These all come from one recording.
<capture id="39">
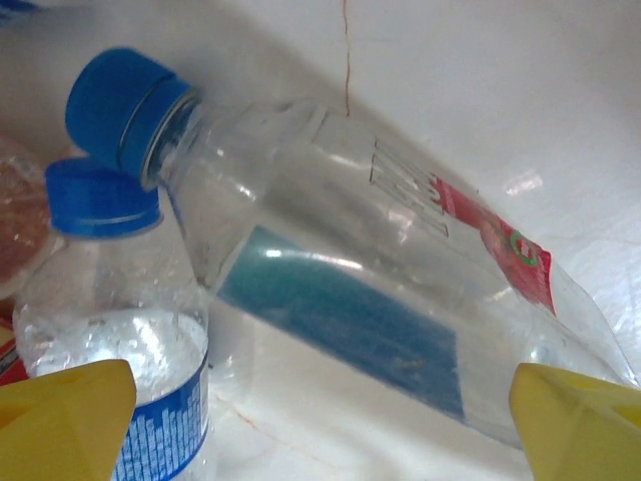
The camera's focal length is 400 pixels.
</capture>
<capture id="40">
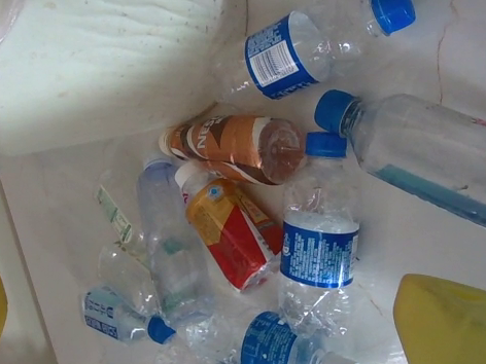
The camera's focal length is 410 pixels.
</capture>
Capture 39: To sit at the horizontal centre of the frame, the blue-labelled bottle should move right.
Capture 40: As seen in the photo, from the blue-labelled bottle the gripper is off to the left.
